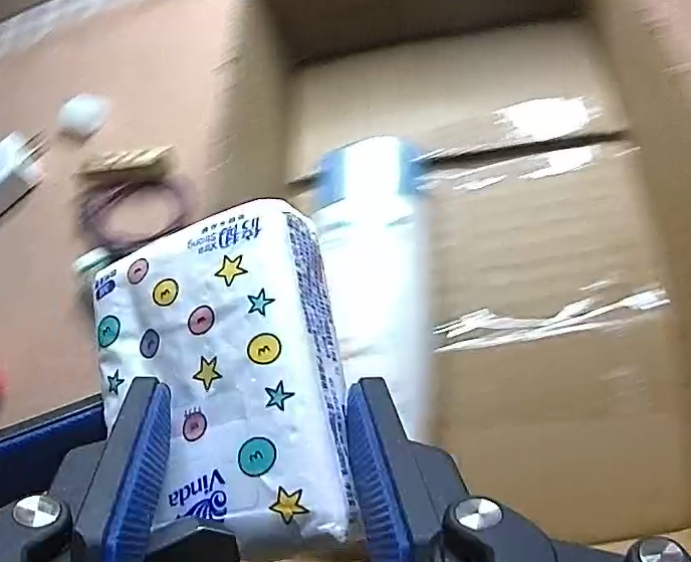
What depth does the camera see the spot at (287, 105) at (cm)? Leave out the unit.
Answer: 29
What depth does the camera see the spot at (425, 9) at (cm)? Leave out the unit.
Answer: 28
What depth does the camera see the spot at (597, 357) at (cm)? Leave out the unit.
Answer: 21
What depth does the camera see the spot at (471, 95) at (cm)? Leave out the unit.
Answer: 27
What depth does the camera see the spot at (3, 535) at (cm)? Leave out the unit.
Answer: 7
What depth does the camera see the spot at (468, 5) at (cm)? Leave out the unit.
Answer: 28
